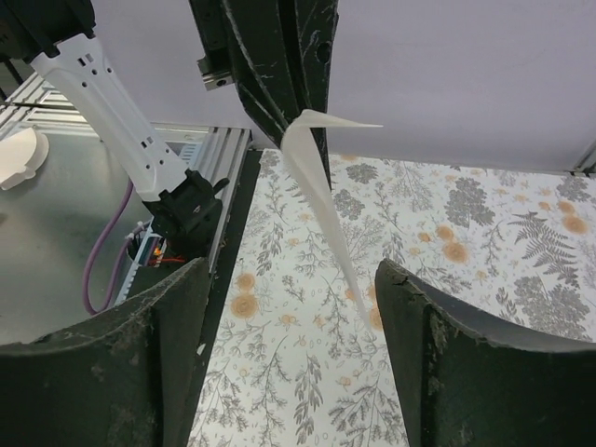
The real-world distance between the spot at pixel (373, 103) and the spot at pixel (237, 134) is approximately 11.5 inches.
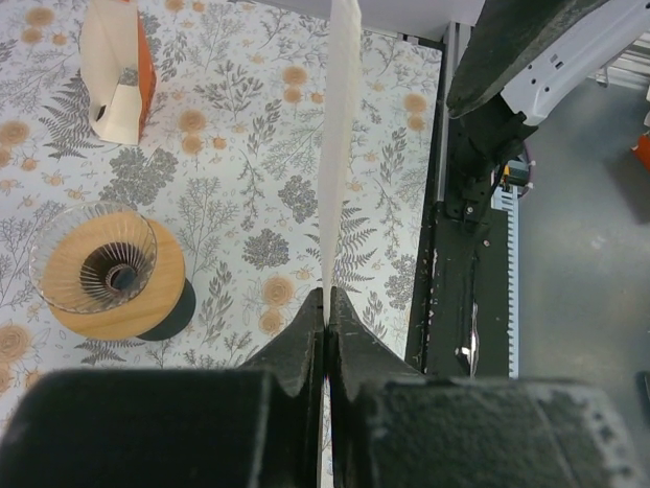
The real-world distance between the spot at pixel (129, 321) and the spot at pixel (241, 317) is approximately 6.7 inches.
